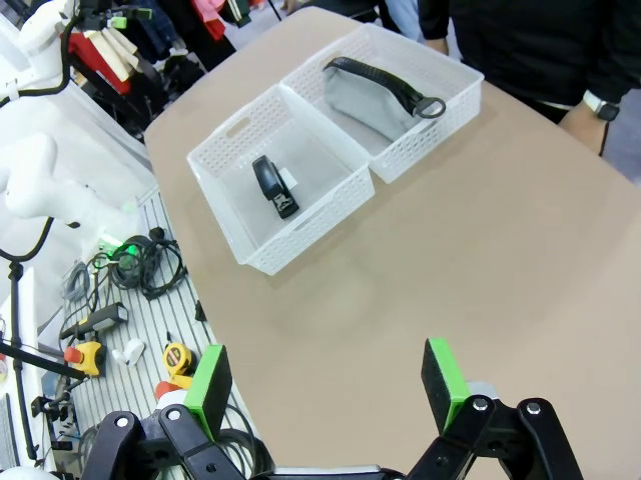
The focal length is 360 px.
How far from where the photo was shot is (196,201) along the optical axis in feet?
2.188

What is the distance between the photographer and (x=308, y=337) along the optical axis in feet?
1.501

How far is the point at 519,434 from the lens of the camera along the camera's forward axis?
0.276ft

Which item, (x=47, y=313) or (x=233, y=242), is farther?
(x=47, y=313)

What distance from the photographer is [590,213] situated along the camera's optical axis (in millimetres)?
373

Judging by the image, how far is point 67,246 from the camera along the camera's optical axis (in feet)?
5.726

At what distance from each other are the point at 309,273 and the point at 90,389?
0.714 m

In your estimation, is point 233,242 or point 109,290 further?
point 109,290

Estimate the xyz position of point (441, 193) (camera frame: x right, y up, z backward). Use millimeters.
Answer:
(163, 74, -472)

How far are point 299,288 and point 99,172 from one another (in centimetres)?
181.7

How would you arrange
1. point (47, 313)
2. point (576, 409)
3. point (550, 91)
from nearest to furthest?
1. point (576, 409)
2. point (550, 91)
3. point (47, 313)

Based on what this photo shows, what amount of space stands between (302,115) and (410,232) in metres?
0.289

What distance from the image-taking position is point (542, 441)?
0.074m

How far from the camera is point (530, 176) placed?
42.8 centimetres

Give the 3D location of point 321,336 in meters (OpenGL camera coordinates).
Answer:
(0.000, -0.112, -0.451)

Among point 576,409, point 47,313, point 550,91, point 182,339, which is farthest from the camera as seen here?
point 47,313

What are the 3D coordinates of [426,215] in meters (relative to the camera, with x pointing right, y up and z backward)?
(0.139, 0.043, -0.467)

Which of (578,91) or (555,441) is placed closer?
(555,441)

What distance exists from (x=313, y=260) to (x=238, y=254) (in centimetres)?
10.4

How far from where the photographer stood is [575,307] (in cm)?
34.0

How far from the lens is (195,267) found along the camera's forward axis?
1.938 feet

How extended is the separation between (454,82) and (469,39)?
185mm

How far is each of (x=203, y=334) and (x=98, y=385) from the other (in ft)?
1.214
